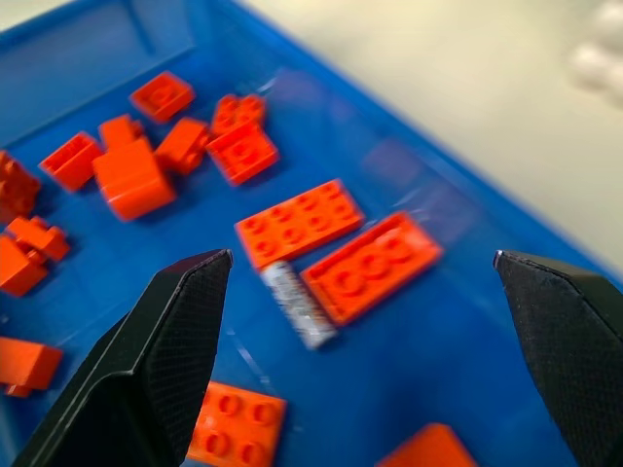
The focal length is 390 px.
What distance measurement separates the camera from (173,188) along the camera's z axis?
9.18 inches

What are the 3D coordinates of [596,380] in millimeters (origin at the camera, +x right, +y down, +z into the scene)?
(49, 25, 65)

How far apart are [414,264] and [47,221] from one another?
8.44 inches

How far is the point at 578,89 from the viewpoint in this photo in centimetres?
26.0

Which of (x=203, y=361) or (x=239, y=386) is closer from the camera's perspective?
(x=203, y=361)

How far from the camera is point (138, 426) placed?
0.060m

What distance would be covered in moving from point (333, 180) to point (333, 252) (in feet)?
0.148

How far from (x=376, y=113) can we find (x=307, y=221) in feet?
0.218

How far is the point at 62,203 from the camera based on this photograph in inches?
9.20

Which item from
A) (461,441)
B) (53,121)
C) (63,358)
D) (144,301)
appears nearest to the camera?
(144,301)

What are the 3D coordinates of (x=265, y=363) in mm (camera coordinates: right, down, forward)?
(-19, 60, 175)

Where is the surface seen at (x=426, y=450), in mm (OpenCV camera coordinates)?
(46, 84, 145)

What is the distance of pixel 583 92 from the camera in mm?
259

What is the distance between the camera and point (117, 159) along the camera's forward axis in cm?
21.3

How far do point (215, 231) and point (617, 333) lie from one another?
0.609 feet

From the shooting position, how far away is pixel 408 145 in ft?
0.546

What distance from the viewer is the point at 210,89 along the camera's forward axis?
27.4 cm

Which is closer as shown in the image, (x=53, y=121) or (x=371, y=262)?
(x=371, y=262)

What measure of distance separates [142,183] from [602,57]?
29.1 centimetres

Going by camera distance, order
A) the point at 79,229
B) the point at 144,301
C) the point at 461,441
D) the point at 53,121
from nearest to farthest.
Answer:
1. the point at 144,301
2. the point at 461,441
3. the point at 79,229
4. the point at 53,121

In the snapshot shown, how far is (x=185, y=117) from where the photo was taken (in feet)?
0.868

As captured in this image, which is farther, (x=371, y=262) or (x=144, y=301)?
(x=371, y=262)

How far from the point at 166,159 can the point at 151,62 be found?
112 mm
